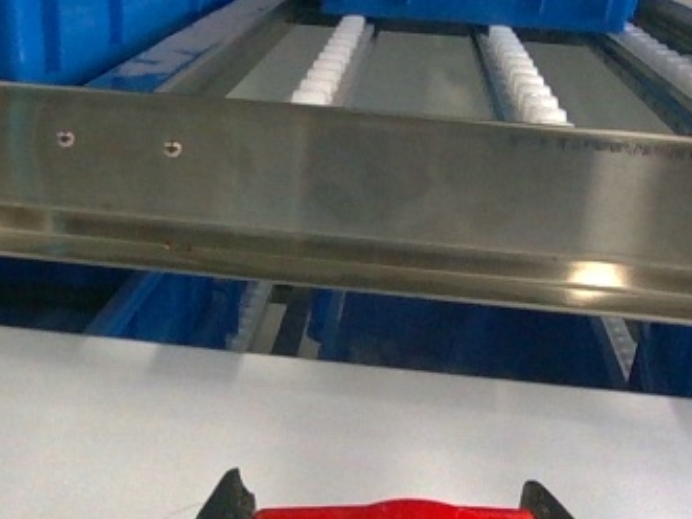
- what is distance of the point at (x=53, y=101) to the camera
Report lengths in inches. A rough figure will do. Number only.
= 17
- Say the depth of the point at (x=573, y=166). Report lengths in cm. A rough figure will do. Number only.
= 42
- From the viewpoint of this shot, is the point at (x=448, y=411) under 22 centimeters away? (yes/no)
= No
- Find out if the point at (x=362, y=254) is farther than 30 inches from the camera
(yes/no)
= No
